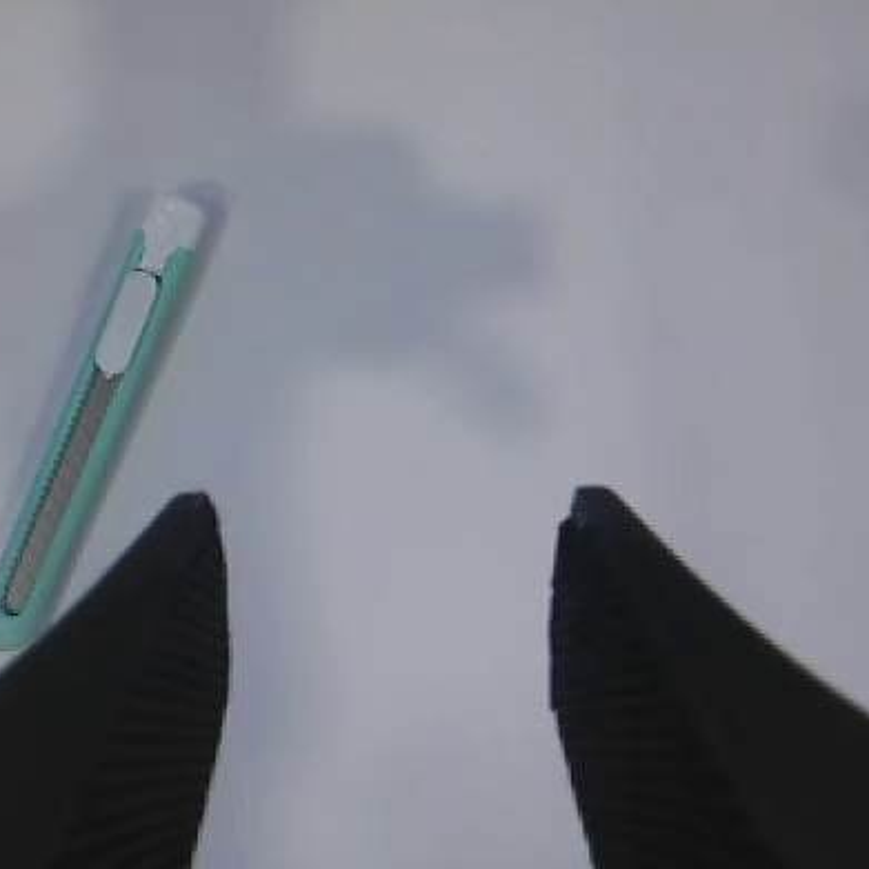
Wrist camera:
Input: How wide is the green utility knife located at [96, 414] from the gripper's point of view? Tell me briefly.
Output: Measured across, the green utility knife located at [96, 414] comes to 16mm.
